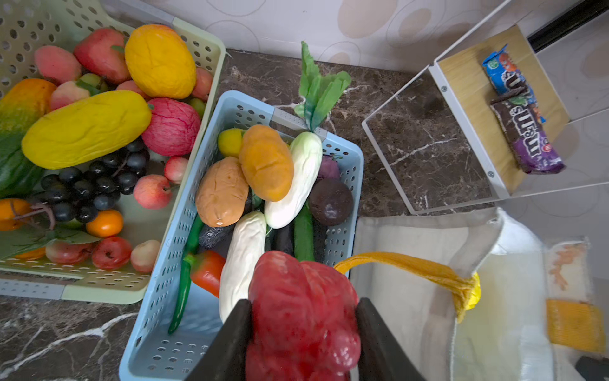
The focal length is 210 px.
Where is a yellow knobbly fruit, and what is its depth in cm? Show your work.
Pixel: (161, 66)
Endpoints: (132, 77), (188, 49)
Span in the image = sqrt((188 - 132)**2 + (77 - 49)**2) = 63 px
Physical span ~ 6.9 cm
Distance from the camera = focal length * physical span / span in the image = 210 * 6.9 / 63 = 23.0 cm
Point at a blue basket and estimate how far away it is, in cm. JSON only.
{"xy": [159, 356], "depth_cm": 21.7}
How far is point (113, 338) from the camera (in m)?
0.247
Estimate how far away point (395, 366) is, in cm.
5.4
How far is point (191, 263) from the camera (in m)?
0.261
